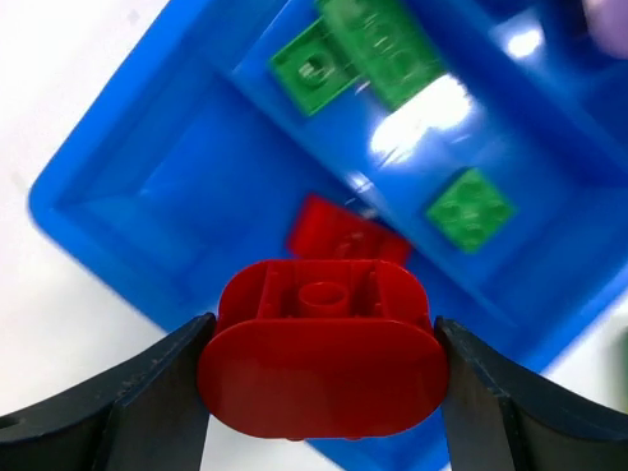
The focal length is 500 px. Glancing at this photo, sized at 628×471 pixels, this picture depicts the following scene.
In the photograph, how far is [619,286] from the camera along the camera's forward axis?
184mm

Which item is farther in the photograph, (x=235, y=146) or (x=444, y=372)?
(x=235, y=146)

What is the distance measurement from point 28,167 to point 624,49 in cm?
30.0

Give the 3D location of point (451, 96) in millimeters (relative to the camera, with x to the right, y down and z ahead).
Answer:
(70, -70, 253)

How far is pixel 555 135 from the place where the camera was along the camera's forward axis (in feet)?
0.763

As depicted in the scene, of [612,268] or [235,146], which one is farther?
[235,146]

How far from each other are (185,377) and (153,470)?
23 millimetres

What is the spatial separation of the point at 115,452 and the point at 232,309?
0.190ft

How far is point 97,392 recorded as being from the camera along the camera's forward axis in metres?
0.090

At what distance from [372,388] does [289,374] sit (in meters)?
0.020

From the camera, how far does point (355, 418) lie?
0.118 meters

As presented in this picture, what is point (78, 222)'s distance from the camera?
19.9 centimetres

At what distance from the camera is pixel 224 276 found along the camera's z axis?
25.4 centimetres

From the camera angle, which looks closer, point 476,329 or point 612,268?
point 612,268

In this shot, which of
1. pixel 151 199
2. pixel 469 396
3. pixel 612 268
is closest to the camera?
pixel 469 396

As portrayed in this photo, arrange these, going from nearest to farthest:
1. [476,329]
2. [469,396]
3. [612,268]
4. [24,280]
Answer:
[469,396], [612,268], [476,329], [24,280]

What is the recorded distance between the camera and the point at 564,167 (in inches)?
9.97

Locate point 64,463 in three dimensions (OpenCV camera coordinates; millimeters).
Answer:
(-33, 31, 67)

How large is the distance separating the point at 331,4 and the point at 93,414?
0.213m

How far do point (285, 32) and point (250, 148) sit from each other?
5.9 centimetres

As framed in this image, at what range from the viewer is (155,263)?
0.704 ft

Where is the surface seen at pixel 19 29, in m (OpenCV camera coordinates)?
(-0.148, -0.103, 0.267)

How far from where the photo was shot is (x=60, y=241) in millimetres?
198
